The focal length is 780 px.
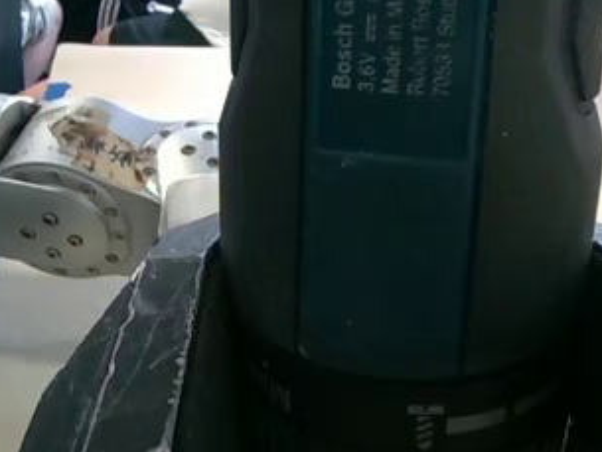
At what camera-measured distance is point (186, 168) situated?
27.9cm

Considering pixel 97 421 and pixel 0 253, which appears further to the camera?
pixel 0 253

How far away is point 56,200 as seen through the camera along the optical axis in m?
0.28

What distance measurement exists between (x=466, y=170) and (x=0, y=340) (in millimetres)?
294

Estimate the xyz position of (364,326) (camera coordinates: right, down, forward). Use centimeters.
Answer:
(0.6, 0.9, 7.0)

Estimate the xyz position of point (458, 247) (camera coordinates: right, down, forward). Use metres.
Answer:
(0.013, 0.002, 0.066)

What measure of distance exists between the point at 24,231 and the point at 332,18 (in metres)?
0.25

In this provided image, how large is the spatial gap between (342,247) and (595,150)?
0.078 feet

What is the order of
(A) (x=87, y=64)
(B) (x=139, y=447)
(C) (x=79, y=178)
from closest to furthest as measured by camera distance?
(B) (x=139, y=447)
(C) (x=79, y=178)
(A) (x=87, y=64)

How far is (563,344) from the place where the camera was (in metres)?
0.08

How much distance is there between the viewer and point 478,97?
0.06m

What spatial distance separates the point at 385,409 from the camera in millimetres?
73

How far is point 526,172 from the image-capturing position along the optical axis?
0.209 feet

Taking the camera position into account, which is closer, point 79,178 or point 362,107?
point 362,107

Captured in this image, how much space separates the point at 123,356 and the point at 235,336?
1.5 centimetres

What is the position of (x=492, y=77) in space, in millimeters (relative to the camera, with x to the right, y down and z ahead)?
(15, -12, 60)

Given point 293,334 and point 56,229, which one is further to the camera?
point 56,229

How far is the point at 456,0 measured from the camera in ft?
0.19

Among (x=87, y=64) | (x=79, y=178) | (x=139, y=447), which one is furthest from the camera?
(x=87, y=64)

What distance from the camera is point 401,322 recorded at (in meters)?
0.07

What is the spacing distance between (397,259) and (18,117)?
25.9 cm

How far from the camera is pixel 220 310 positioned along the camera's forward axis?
0.08 meters
